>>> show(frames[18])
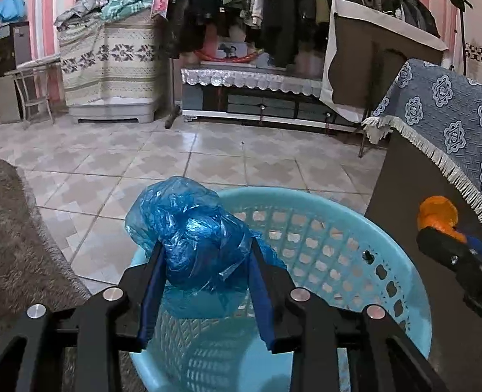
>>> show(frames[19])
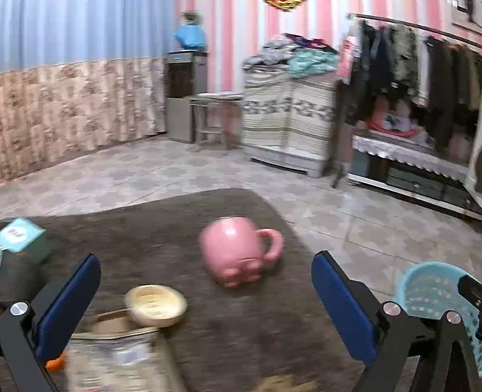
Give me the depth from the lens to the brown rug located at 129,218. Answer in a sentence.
Its depth is about 411 millimeters.

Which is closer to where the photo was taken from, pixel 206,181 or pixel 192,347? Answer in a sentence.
Pixel 192,347 sits closer.

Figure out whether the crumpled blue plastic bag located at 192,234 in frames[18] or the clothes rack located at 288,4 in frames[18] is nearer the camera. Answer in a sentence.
It's the crumpled blue plastic bag.

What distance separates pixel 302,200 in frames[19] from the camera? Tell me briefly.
Approximately 1677 millimeters.

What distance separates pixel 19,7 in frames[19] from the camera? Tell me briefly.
1066 millimeters, roughly.

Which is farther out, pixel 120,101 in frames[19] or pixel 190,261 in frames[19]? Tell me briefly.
Pixel 120,101 in frames[19], by depth.

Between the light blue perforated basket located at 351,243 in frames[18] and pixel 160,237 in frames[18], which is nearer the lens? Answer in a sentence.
Pixel 160,237 in frames[18] is the nearer one.

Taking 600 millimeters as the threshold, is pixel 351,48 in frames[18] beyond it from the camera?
yes

